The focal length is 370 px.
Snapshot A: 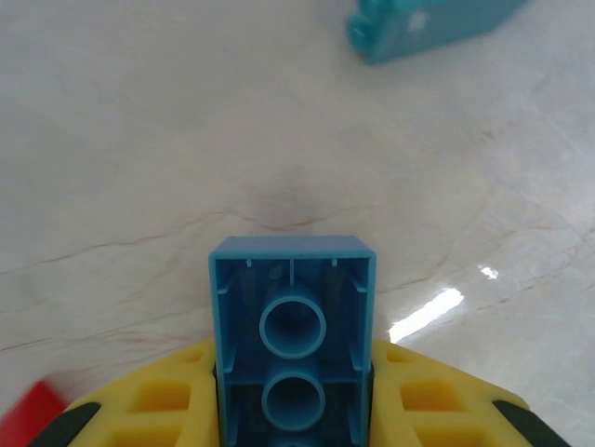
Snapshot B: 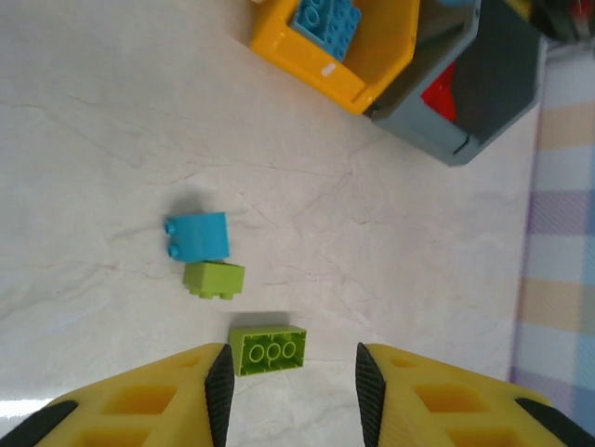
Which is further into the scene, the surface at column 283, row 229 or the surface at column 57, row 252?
It would be the surface at column 283, row 229.
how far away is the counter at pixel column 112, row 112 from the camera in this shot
Depth: 0.231 m.
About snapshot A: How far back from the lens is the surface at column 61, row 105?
I'd say 0.105 m.
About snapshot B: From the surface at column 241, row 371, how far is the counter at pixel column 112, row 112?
0.202 m
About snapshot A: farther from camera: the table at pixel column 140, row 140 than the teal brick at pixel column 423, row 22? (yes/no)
yes
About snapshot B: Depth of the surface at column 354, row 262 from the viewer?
0.379 m or so.
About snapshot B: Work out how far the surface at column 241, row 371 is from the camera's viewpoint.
Roughly 0.274 m.
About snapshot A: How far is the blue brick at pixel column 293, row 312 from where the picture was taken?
It's roughly 0.082 m from the lens.
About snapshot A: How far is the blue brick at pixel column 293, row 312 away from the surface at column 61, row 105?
It's about 0.090 m.
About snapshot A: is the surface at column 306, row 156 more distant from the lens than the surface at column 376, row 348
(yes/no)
yes
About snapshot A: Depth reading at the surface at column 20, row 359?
I'd estimate 0.110 m.
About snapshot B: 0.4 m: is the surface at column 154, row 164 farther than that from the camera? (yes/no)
no
